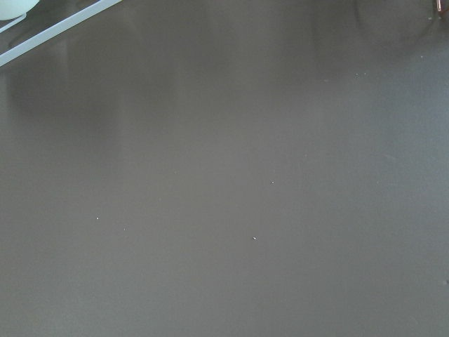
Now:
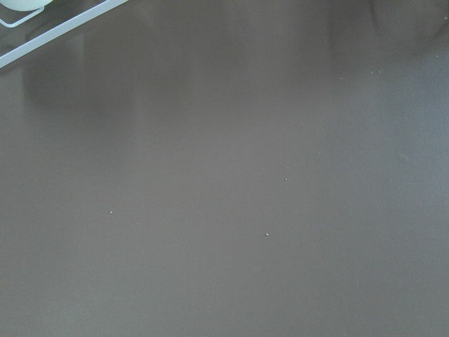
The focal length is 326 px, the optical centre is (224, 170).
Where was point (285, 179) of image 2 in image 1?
[271, 182]
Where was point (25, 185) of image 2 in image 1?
[11, 193]
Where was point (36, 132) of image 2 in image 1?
[21, 139]
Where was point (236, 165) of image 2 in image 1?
[222, 169]
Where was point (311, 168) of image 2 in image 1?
[298, 171]
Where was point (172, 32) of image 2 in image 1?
[156, 37]
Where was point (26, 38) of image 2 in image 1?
[9, 46]
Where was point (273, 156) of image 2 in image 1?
[259, 160]
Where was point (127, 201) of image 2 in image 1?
[113, 208]
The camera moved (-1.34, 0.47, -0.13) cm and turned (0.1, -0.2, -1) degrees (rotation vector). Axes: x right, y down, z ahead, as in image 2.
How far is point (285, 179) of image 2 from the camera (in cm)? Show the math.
Same point in image 1: (271, 182)
Lens distortion: small
Corrected for the turn = (271, 182) rotated by (-0.1, 0.2, 1) degrees = (272, 183)
Parallax in x = 272 − 285 = -13 px
Pixels from centre = 272 − 224 = 48 px
Depth = (focal length × move right − pixels from centre × move ahead) ÷ parallax = (326 × (-1.34) − 48 × (-0.13)) ÷ (-13) = (-436.84 − (-6.24)) ÷ (-13) = -430.6 ÷ (-13) = 33.1 cm
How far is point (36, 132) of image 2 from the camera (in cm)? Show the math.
Same point in image 1: (21, 139)
Lens distortion: small
Corrected for the turn = (21, 139) rotated by (-0.1, 0.2, 1) degrees = (23, 136)
Parallax in x = 23 − 36 = -13 px
Pixels from centre = 23 − 224 = -201 px
Depth = (focal length × move right − pixels from centre × move ahead) ÷ parallax = (326 × (-1.34) − (-201) × (-0.13)) ÷ (-13) = (-436.84 − 26.13) ÷ (-13) = -462.97 ÷ (-13) = 35.6 cm
